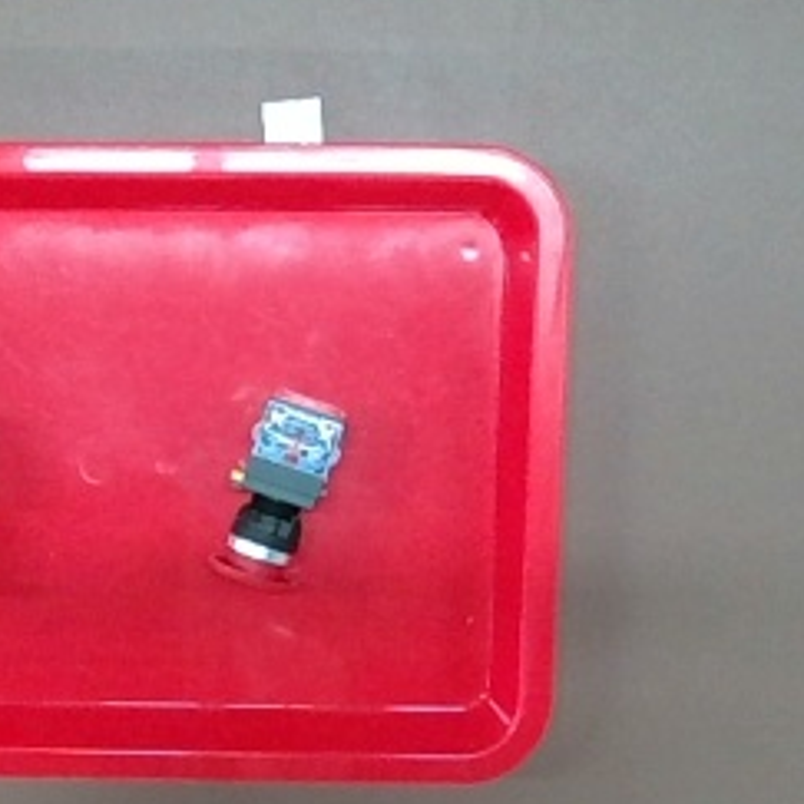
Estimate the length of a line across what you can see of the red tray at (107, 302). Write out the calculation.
Physical span ≈ 26.0 cm
Edge pixels: (154, 775), (159, 146)
Span in the image = sqrt((159 - 154)^2 + (775 - 146)^2) = 629 px
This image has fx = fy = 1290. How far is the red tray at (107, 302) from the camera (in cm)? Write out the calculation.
Depth = focal length * physical span / span in the image = 1290 * 26.0 / 629 = 53.3 cm
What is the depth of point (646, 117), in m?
0.526
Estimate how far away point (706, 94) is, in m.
0.524
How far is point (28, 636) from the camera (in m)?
0.567
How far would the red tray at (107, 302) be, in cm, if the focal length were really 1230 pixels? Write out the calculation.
Depth = focal length * physical span / span in the image = 1230 * 26.0 / 629 = 50.8 cm
